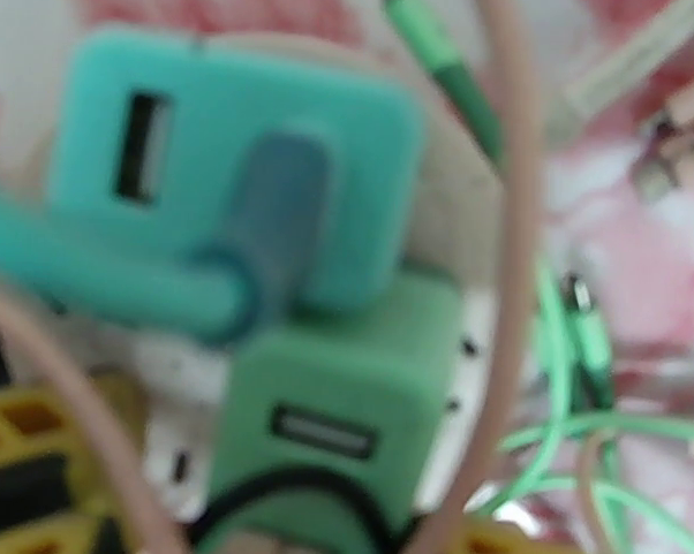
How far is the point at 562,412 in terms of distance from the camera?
6.24 inches

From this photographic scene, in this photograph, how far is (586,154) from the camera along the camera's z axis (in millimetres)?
149

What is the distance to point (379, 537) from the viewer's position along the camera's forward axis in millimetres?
84

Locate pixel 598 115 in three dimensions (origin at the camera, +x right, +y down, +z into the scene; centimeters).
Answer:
(5.1, -3.1, 14.7)

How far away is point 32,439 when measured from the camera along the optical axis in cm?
10.6

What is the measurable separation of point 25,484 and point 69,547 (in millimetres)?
21

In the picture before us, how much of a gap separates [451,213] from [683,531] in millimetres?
115

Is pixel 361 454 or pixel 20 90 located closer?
pixel 361 454

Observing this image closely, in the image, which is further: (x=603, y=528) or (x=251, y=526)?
(x=603, y=528)

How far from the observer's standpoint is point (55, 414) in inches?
4.61

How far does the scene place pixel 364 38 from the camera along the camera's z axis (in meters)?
0.146

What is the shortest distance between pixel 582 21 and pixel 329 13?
0.051 m

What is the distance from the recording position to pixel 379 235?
84 millimetres

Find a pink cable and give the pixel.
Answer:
(520,175)

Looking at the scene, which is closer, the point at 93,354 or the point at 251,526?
the point at 251,526

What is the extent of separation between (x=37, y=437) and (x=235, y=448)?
38 millimetres

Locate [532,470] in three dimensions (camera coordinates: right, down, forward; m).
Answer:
(0.042, 0.044, 0.166)

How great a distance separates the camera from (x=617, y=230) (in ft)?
0.502
